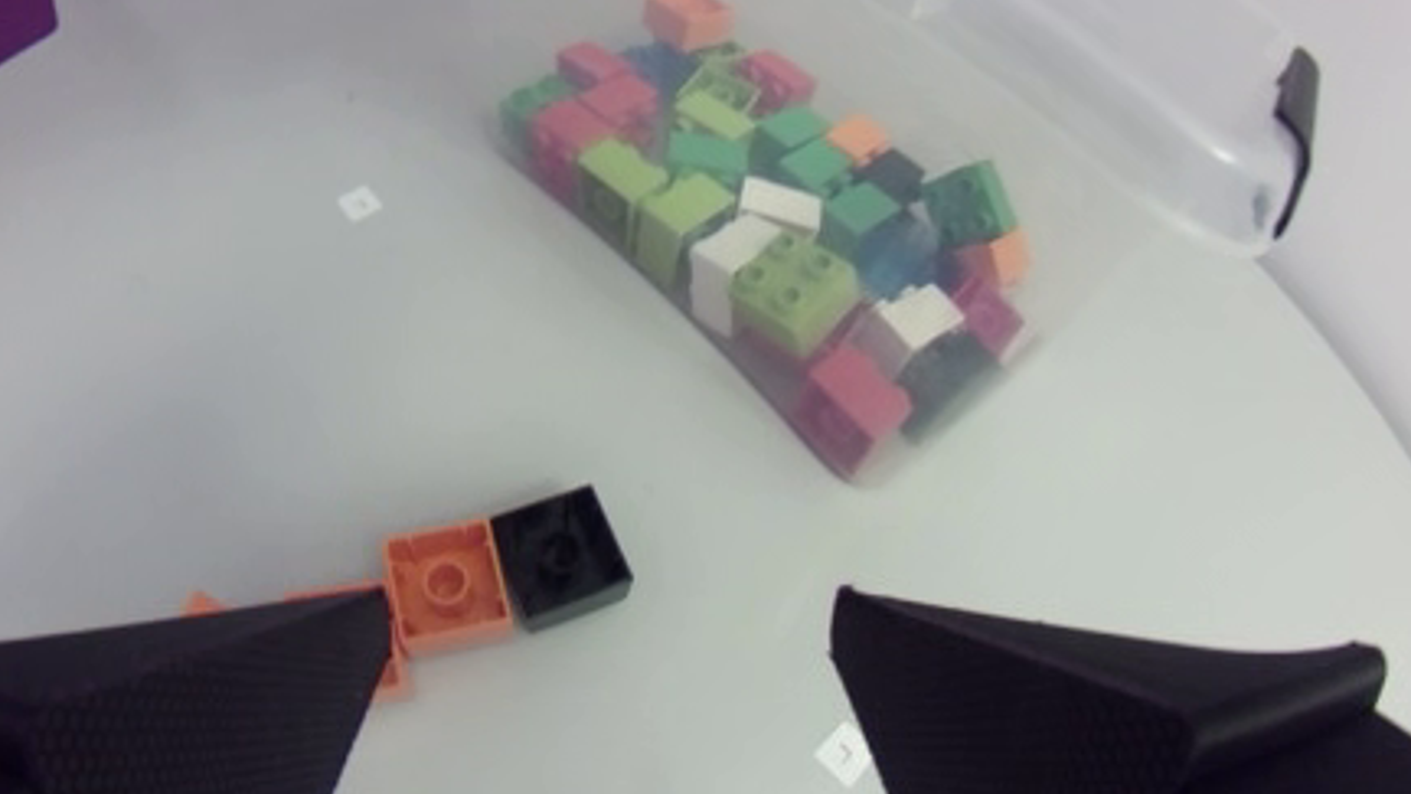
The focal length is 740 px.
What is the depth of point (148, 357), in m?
0.250
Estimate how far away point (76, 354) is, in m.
0.248
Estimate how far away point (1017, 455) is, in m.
0.263
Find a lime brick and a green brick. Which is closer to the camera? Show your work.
Lime brick: pixel (618, 178), depth ≈ 25.3 cm
Green brick: pixel (798, 285), depth ≈ 20.8 cm
Depths: 20.8 < 25.3
Closer: green brick
